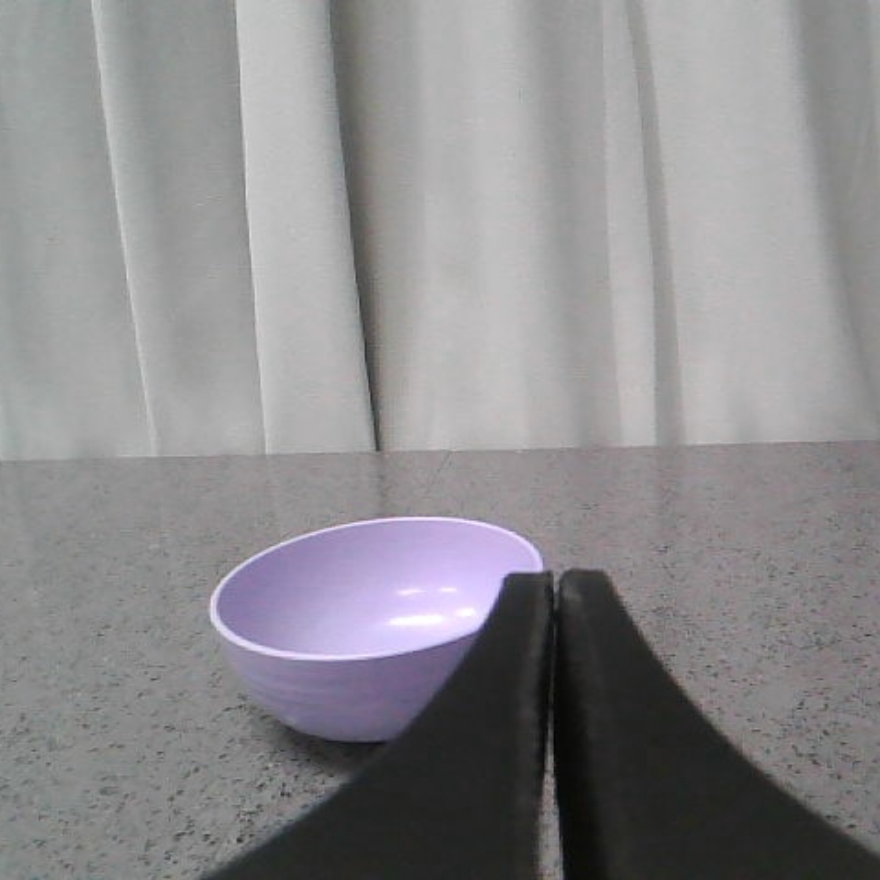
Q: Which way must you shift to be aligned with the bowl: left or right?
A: Left.
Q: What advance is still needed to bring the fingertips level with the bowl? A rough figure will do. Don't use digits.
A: Twenty-five centimetres.
